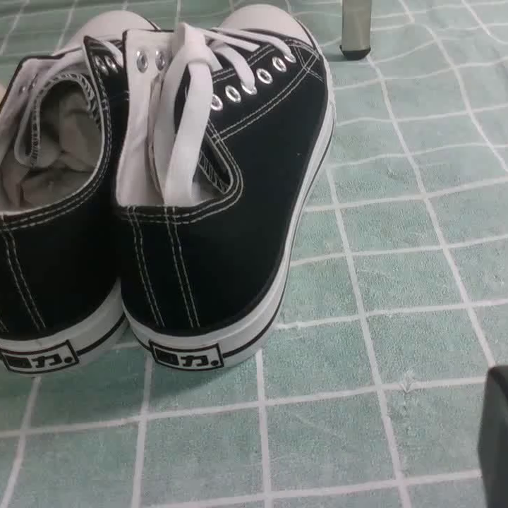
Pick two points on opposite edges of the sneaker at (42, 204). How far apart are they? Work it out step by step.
True size ≈ 14.3 cm
Edges: (27, 373), (57, 51)
Size in the image = sqrt((57 - 27)^2 + (373 - 51)^2) = 323 px
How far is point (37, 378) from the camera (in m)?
0.281
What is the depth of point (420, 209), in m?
0.339
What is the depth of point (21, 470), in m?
0.249
